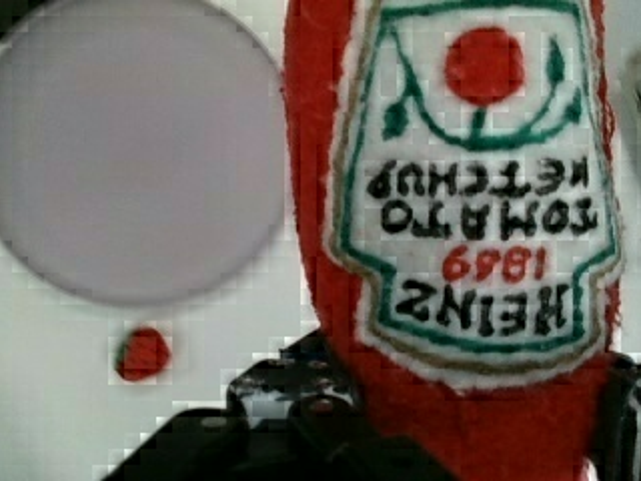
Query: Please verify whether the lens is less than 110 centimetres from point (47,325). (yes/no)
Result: Yes.
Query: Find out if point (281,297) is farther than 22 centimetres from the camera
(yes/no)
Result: Yes.
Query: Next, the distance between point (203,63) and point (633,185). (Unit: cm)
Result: ~35.4 centimetres.
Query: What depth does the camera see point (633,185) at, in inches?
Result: ~19.3 inches.
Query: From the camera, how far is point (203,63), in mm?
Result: ~490 millimetres.
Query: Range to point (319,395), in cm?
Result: ~11.3 centimetres.
